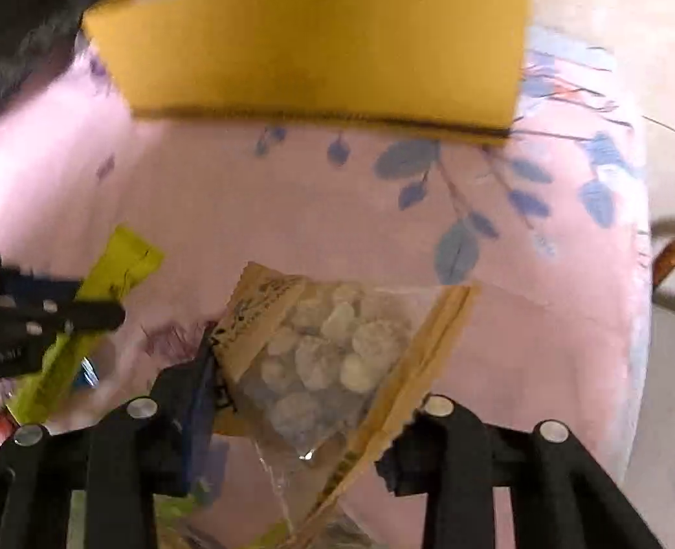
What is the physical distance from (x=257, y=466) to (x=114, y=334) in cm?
12.2

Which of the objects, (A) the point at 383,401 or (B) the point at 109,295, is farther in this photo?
(B) the point at 109,295

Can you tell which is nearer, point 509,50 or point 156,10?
point 509,50

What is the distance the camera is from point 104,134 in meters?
0.328

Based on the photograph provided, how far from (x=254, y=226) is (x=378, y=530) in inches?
7.52

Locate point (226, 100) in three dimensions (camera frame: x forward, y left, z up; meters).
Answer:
(0.282, 0.085, 0.136)

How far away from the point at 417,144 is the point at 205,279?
0.562 feet

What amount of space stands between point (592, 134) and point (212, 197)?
298 millimetres

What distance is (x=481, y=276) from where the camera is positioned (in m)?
0.215

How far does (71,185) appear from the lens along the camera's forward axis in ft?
0.972

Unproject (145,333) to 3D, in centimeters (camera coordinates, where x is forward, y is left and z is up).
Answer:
(21.8, 11.4, -3.8)

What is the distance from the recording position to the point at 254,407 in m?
0.090

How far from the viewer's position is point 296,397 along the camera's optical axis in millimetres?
86

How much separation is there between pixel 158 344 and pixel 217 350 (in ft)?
0.428

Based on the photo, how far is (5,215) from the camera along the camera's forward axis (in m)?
0.293

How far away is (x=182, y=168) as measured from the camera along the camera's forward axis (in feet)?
0.941

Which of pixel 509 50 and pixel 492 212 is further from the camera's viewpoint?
pixel 492 212

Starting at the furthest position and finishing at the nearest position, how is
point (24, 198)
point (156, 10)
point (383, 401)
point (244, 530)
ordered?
point (24, 198) > point (156, 10) > point (244, 530) > point (383, 401)

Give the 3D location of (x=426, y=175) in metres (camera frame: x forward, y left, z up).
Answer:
(0.255, -0.060, 0.065)

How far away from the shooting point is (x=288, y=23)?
21.0 centimetres

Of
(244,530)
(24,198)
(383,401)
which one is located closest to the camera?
(383,401)

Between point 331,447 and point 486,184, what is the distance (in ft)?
0.708

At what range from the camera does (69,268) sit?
249 mm
